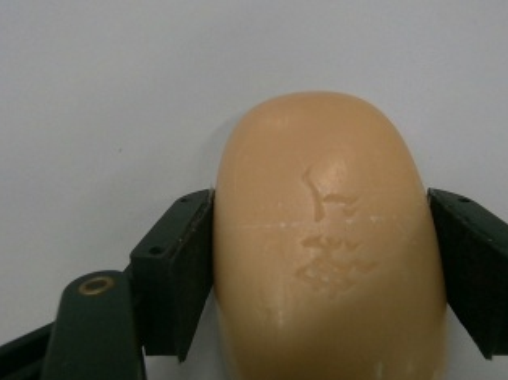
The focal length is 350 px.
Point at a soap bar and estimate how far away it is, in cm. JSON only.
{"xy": [329, 280], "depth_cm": 7.0}
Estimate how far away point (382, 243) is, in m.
0.074
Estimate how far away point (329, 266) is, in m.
0.071
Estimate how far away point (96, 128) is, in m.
0.119
